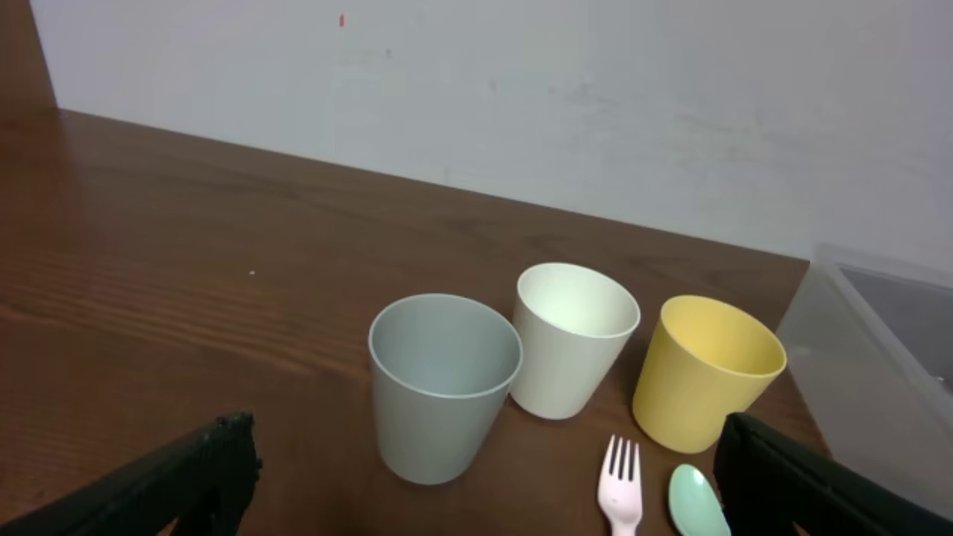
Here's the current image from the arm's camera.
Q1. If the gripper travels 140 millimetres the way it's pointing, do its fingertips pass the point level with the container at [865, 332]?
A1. nope

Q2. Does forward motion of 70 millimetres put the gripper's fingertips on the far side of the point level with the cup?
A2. nope

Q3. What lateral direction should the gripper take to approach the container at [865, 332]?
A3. right

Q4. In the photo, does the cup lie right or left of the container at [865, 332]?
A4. left

